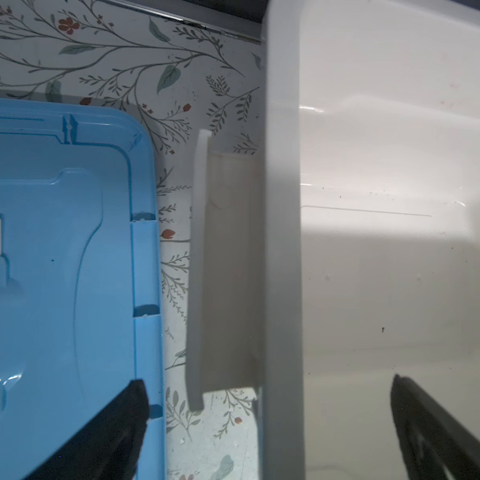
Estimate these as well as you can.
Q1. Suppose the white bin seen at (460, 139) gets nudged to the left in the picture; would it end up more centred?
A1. Yes

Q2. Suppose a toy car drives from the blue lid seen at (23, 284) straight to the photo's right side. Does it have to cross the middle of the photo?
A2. Yes

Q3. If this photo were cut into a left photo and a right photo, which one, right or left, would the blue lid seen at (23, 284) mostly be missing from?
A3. Right

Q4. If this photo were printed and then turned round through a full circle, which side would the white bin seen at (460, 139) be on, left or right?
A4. Right

